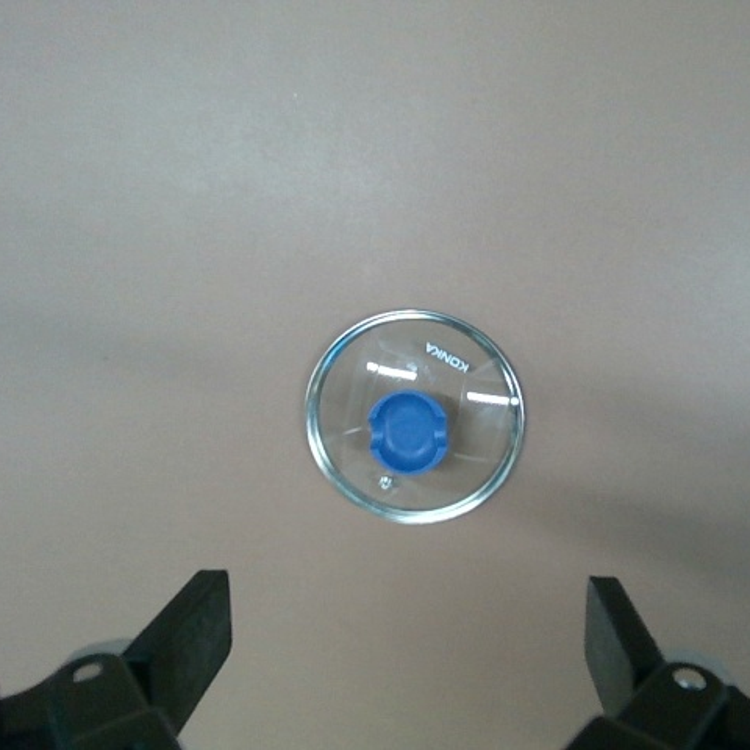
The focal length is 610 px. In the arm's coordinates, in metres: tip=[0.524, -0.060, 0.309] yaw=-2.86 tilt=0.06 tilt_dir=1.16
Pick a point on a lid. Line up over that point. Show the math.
Lid: at (410, 433)
Spot straight below the gripper: (449, 406)
Gap right in the picture ≈ -0.027 m
Gap up in the picture ≈ -0.011 m
Picture right, in the arm's axes = (cos(yaw), sin(yaw)) = (cos(-2.86), sin(-2.86)) = (-0.961, -0.278)
Picture up, in the arm's axes = (-sin(yaw), cos(yaw)) = (0.278, -0.961)
Move = gap right × picture right + gap up × picture up = -0.027 × (-0.961, -0.278) + (-0.011) × (0.278, -0.961) = (0.023, 0.018) m
New position = tip + move = (0.524, -0.060) + (0.023, 0.018) = (0.547, -0.042) m
Length of the move = √(0.023² + 0.018²) = 0.029 m
Lined up to begin with (within 0.02 m)? 0.029 ≥ 0.02, so no
